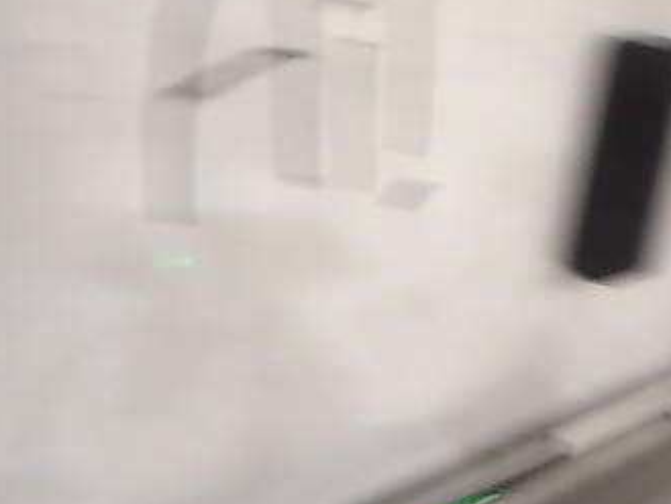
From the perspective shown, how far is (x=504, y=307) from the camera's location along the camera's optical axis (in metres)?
0.457

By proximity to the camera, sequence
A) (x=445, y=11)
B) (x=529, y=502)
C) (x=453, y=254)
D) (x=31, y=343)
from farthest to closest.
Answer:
(x=529, y=502) → (x=453, y=254) → (x=445, y=11) → (x=31, y=343)

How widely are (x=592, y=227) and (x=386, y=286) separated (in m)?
0.126

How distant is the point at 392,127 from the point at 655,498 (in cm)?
30.6

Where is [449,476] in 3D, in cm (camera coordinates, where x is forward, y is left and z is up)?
(48.5, -6.0, -11.8)

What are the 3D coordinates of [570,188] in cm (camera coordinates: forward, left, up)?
(45.0, -11.6, 3.2)

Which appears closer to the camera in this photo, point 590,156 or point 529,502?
point 590,156

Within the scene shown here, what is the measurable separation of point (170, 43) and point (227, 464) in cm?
17.5

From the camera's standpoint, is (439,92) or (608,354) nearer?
(439,92)

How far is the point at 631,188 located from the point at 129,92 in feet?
0.834

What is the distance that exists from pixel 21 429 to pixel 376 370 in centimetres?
15.3

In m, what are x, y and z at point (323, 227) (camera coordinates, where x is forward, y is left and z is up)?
(0.362, 0.005, 0.010)

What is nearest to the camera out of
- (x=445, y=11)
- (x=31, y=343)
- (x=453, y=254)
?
(x=31, y=343)

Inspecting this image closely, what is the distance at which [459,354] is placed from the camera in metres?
0.451

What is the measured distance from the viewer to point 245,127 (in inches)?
12.72

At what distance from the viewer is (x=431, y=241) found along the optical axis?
15.92 inches

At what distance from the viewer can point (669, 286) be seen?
55.5 cm

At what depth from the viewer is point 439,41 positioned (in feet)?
1.178

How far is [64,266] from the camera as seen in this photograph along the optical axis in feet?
1.000

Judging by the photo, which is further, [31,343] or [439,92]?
[439,92]

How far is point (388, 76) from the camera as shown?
1.153ft

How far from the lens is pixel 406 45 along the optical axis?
350 mm

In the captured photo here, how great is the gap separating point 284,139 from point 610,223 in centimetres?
19.5
